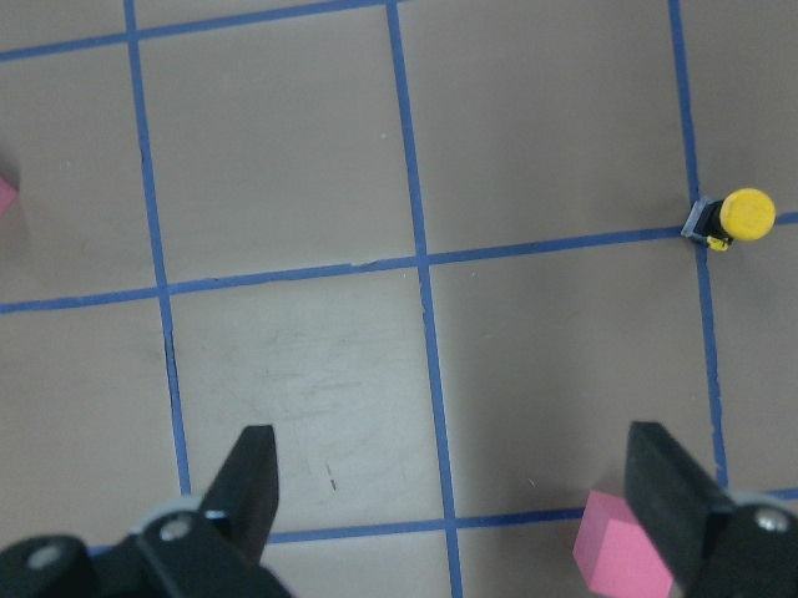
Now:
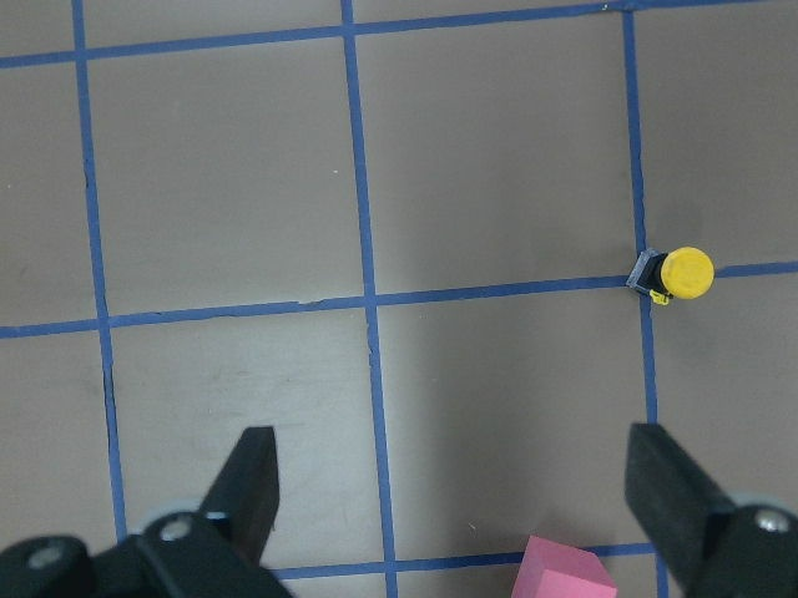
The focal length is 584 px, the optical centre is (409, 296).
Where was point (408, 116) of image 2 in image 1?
[454, 75]
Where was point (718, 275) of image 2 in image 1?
[777, 220]
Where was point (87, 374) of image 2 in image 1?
[149, 341]
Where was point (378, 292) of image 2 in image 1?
[429, 251]
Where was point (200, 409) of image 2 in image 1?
[258, 372]
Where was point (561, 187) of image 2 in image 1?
[611, 139]
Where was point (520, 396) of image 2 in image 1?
[575, 351]
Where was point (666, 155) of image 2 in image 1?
[717, 102]
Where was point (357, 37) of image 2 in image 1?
[399, 5]
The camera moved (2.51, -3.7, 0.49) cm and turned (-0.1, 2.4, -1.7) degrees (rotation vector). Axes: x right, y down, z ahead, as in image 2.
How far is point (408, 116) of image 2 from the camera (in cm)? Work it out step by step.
Match in image 1: (454, 75)
Lens distortion: small
Corrected for the turn = (454, 75) rotated by (0.1, -2.4, 1.7) degrees = (436, 75)
Disparity in y = 75 - 116 = -41 px
Pixels from centre = 75 - 296 = -221 px
Depth = (focal length · move down - pixels from centre · move ahead) / disparity = (584 · (-3.7) - (-221) · 0.49) / (-41) = (-2160.8 - (-108.29)) / (-41) = -2052.51 / (-41) = 50.1 cm
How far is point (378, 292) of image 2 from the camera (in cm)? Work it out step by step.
Match in image 1: (429, 251)
Lens distortion: small
Corrected for the turn = (429, 251) rotated by (0.1, -2.4, 1.7) degrees = (406, 250)
Disparity in y = 250 - 292 = -42 px
Pixels from centre = 250 - 296 = -46 px
Depth = (focal length · move down - pixels from centre · move ahead) / disparity = (584 · (-3.7) - (-46) · 0.49) / (-42) = (-2160.8 - (-22.54)) / (-42) = -2138.26 / (-42) = 50.9 cm
